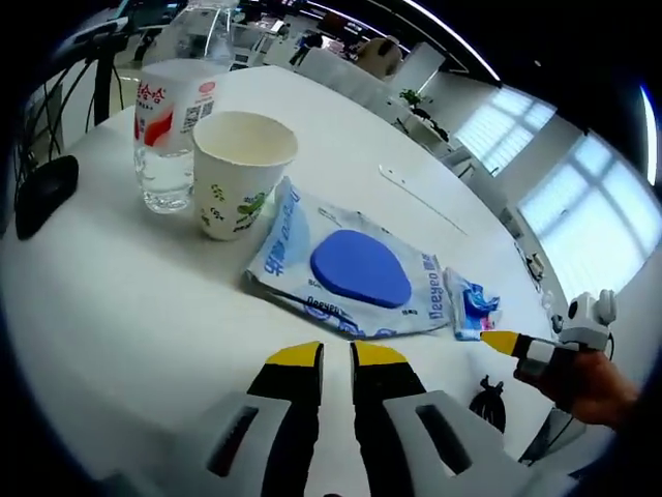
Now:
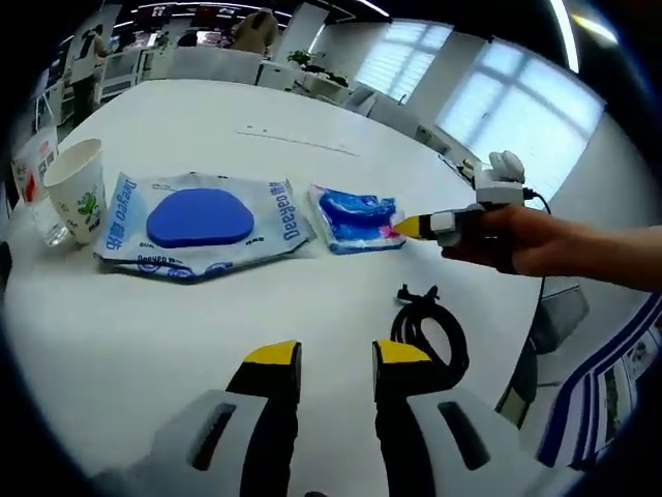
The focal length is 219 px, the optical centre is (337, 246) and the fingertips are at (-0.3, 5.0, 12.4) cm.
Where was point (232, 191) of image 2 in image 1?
[393, 249]
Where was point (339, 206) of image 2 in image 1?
[471, 300]
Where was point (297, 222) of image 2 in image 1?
[443, 305]
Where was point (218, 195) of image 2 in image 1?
[382, 250]
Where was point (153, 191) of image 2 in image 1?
[318, 215]
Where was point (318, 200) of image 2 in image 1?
[460, 290]
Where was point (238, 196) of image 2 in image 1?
[398, 258]
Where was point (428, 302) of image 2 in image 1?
[497, 394]
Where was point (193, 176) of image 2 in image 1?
[360, 218]
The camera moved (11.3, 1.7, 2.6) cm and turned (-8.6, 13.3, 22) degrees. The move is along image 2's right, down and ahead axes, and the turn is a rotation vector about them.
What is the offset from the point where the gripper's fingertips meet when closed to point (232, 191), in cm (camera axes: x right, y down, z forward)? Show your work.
In image 1: (393, 249)
Lens distortion: too large to triangulate
Depth ≈ 21.4 cm
Right of the camera ≈ -11.5 cm
Down from the camera ≈ -6.1 cm
From the fingertips = (right, down, depth) - fingertips = (-11.5, -6.1, 21.4) - (-0.3, 5.0, 12.4) = (-11.2, -11.1, 9.0) cm
Would closing now pinch that exact spot? no
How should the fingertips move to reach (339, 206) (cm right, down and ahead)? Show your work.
In image 1: (471, 300)
Lens distortion: too large to triangulate
Depth ≈ 25.0 cm
Right of the camera = (x - centre x) · depth / focal length = (339 - 337) · 25.0 / 219 = 0.2 cm
Down from the camera = (y - centre y) · depth / focal length = (206 - 246) · 25.0 / 219 = -4.6 cm
From the fingertips = (right, down, depth) - fingertips = (0.2, -4.6, 25.0) - (-0.3, 5.0, 12.4) = (0.5, -9.6, 12.6) cm
Would closing now pinch that exact spot? no
